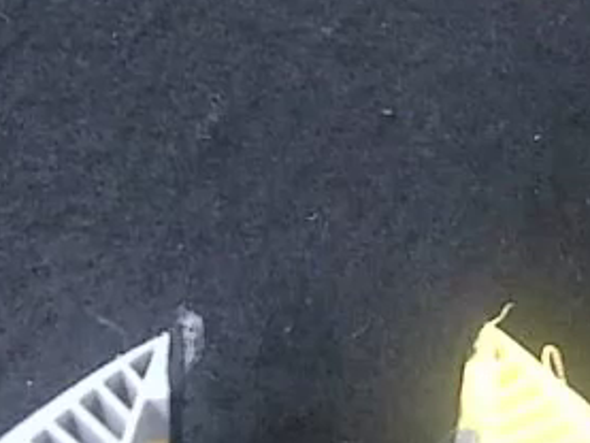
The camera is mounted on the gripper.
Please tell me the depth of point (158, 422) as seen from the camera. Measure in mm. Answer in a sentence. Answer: The camera sees point (158, 422) at a depth of 109 millimeters.
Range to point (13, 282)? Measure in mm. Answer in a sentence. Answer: Point (13, 282) has a depth from the camera of 170 millimeters.
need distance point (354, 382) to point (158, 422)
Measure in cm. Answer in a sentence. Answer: The distance of point (354, 382) from point (158, 422) is about 5.8 centimeters.
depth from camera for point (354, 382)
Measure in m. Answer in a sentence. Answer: Along the camera's viewing axis, point (354, 382) is 0.161 meters out.
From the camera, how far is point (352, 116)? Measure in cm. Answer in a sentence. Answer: Point (352, 116) sits 18.3 centimeters from the camera.
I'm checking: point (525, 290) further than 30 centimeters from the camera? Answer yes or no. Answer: No.
